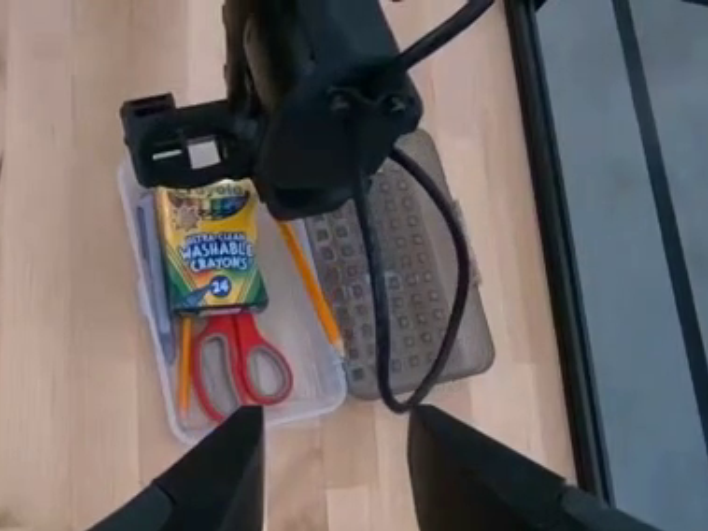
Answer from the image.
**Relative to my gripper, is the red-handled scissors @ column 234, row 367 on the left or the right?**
I'd say left.

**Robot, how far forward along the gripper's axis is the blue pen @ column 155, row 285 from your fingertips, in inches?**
Estimated 13 inches.

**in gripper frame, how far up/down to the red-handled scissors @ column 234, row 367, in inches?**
It's 5 inches down.

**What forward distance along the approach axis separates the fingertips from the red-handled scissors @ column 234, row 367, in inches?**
The red-handled scissors @ column 234, row 367 is 13 inches ahead.

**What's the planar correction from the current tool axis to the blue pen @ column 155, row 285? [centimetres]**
Shift 9 centimetres to the left and 7 centimetres down.

